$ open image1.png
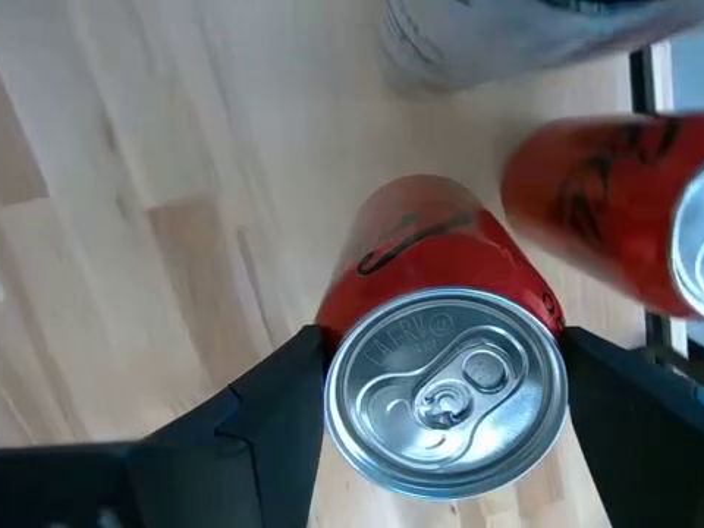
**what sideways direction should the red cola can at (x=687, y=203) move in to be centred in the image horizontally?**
left

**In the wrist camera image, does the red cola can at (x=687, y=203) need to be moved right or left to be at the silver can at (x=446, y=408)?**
left

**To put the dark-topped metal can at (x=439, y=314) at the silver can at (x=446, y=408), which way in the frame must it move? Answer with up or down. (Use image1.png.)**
down

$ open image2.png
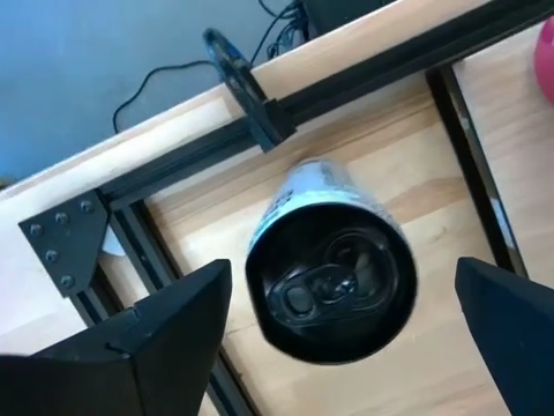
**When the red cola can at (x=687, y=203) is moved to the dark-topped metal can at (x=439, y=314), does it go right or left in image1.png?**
left

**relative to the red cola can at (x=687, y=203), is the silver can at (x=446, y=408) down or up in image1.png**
down

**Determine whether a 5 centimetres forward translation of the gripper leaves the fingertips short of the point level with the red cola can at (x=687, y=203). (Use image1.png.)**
no

